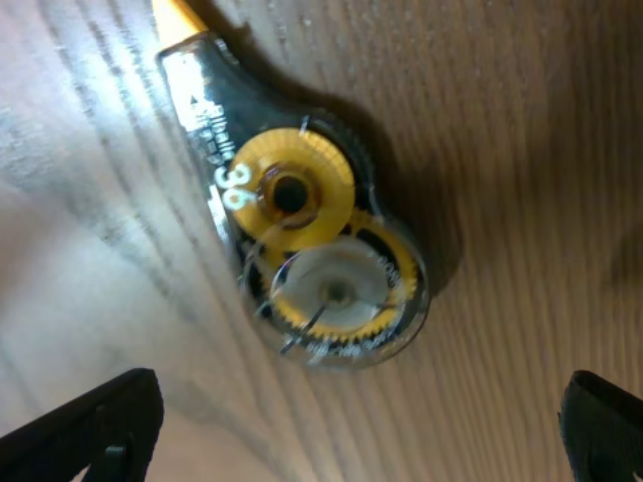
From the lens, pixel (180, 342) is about thirteen centimetres away.
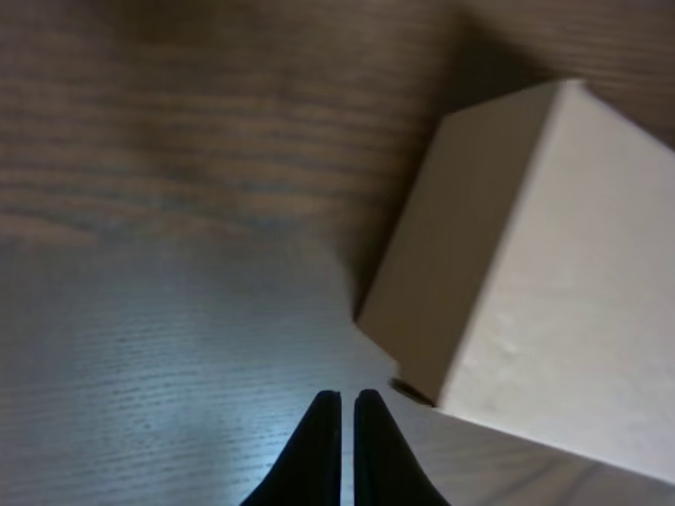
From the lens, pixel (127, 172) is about twenty-two centimetres away.
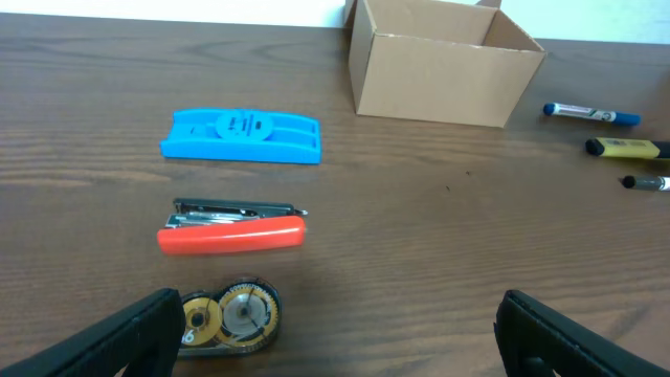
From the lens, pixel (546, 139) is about forty-two centimetres away.
